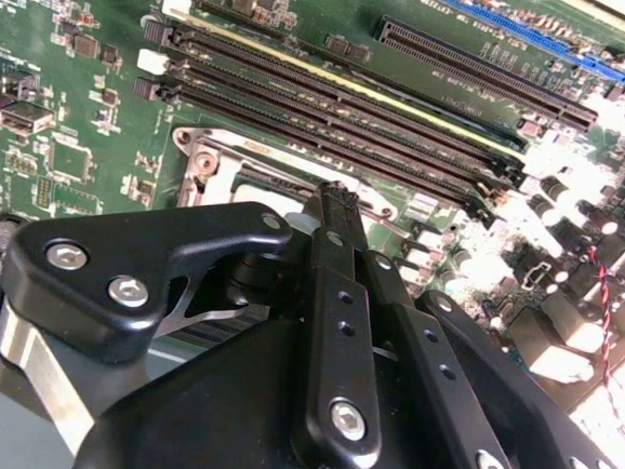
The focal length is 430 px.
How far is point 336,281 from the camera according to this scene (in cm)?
9.7

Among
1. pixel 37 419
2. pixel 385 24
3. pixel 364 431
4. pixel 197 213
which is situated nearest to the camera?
pixel 364 431

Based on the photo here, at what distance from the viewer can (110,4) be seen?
0.154m

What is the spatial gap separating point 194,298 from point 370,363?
0.048 meters

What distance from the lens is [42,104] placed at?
0.565 feet

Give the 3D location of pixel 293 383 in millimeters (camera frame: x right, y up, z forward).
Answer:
(-3, -26, 73)

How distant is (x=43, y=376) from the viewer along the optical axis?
68 mm

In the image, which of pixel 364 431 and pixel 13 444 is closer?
pixel 364 431

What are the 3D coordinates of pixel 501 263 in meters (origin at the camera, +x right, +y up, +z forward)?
(0.091, -0.014, 0.208)

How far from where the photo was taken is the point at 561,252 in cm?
20.2

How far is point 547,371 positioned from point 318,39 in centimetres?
18.0

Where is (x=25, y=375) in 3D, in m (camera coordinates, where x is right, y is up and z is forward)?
(-0.052, -0.025, 0.075)

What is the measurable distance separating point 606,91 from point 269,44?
0.133 m

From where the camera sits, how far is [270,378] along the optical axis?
2.85 inches

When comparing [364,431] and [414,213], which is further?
[414,213]

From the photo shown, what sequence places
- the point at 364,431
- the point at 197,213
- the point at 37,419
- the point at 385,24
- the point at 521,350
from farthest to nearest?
the point at 521,350 → the point at 37,419 → the point at 385,24 → the point at 197,213 → the point at 364,431

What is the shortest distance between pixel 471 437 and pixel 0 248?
0.727 ft

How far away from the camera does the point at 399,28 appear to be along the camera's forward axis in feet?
0.486

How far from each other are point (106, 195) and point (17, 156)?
0.134ft

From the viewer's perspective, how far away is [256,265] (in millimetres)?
107

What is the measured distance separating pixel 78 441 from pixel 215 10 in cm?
14.3

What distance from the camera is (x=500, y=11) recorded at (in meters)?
0.138

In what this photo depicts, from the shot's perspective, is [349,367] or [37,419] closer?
[349,367]
